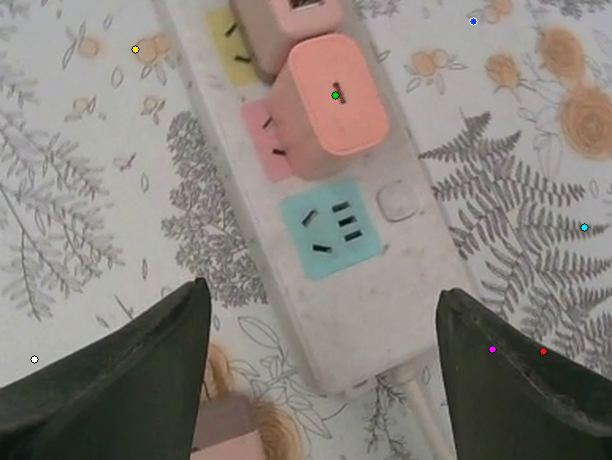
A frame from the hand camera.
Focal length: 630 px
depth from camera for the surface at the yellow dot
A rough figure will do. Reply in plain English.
The surface at the yellow dot sits 28 cm from the camera.
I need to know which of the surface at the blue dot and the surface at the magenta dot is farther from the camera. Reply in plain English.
Checking the surface at the blue dot against the surface at the magenta dot, the farther from the camera turns out to be the surface at the blue dot.
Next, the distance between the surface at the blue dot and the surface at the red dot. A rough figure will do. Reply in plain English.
The distance from the surface at the blue dot to the surface at the red dot is 26 cm.
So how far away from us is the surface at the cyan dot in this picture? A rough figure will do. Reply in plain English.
The range from the camera to the surface at the cyan dot is 31 cm.
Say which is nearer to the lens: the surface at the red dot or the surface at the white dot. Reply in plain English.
Out of the surface at the red dot and the surface at the white dot, closest to the camera is the surface at the red dot.
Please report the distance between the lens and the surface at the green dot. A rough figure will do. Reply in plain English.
In this image, the depth of the surface at the green dot is roughly 21 cm.
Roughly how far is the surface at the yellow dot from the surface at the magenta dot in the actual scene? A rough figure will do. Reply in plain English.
Straight-line distance, the surface at the yellow dot to the surface at the magenta dot: 23 cm.
